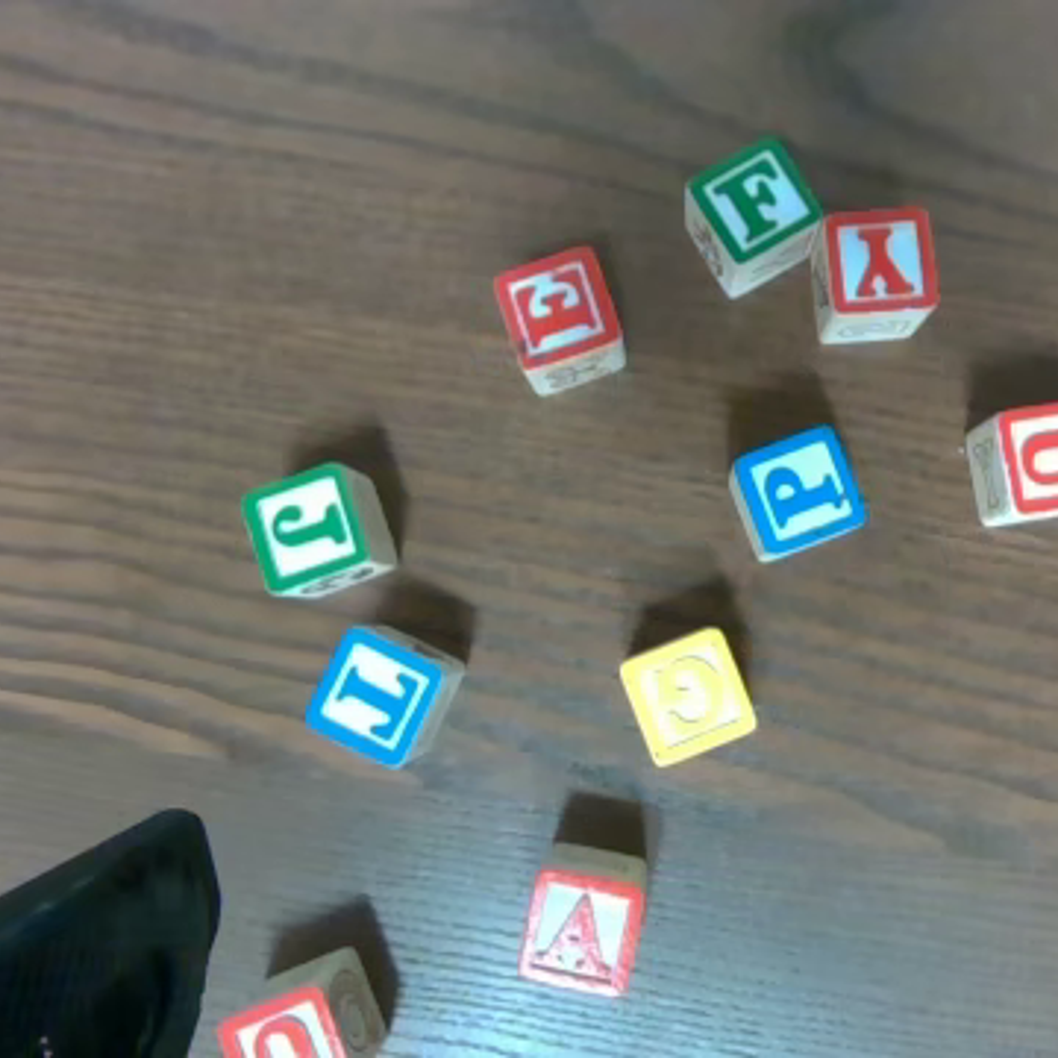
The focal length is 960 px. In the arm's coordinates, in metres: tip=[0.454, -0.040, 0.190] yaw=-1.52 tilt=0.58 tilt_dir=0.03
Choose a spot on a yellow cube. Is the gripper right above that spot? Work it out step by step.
Yellow cube: at (680, 677)
Where the gripper would land: (651, 727)
Error right in the picture ~ 0.008 m
Error up in the picture ~ 0.014 m
Picture right, in the arm's axes = (cos(yaw), sin(yaw)) = (cos(-1.52), sin(-1.52)) = (0.051, -0.999)
Picture up, in the arm's axes = (-sin(yaw), cos(yaw)) = (0.999, 0.051)
Move = error right * picture right + error up * picture up = 0.008 * (0.051, -0.999) + 0.014 * (0.999, 0.051) = (0.014, -0.007) m
Target = tip + move = (0.454, -0.040) + (0.014, -0.007) = (0.468, -0.047) m
Distance to move = sqrt(0.014**2 + (-0.007)**2) = 0.016 m
Lined up (within 0.02 m)? 0.016 < 0.02, so yes
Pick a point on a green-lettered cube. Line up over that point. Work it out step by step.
Green-lettered cube: at (315, 512)
Where the gripper would land: (651, 727)
Error right in the picture ~ -0.094 m
Error up in the picture ~ 0.058 m
Picture right, in the arm's axes = (cos(yaw), sin(yaw)) = (cos(-1.52), sin(-1.52)) = (0.051, -0.999)
Picture up, in the arm's axes = (-sin(yaw), cos(yaw)) = (0.999, 0.051)
Move = error right * picture right + error up * picture up = -0.094 * (0.051, -0.999) + 0.058 * (0.999, 0.051) = (0.053, 0.097) m
Target = tip + move = (0.454, -0.040) + (0.053, 0.097) = (0.507, 0.057) m
Distance to move = sqrt(0.053**2 + 0.097**2) = 0.111 m
Lined up to begin with (within 0.02 m)? 0.111 >= 0.02, so no
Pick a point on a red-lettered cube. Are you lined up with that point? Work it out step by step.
Red-lettered cube: at (551, 292)
Where the gripper would land: (651, 727)
Error right in the picture ~ -0.030 m
Error up in the picture ~ 0.122 m
Picture right, in the arm's axes = (cos(yaw), sin(yaw)) = (cos(-1.52), sin(-1.52)) = (0.051, -0.999)
Picture up, in the arm's axes = (-sin(yaw), cos(yaw)) = (0.999, 0.051)
Move = error right * picture right + error up * picture up = -0.030 * (0.051, -0.999) + 0.122 * (0.999, 0.051) = (0.120, 0.036) m
Target = tip + move = (0.454, -0.040) + (0.120, 0.036) = (0.574, -0.004) m
Distance to move = sqrt(0.120**2 + 0.036**2) = 0.125 m
Lined up (within 0.02 m)? 0.125 >= 0.02, so no
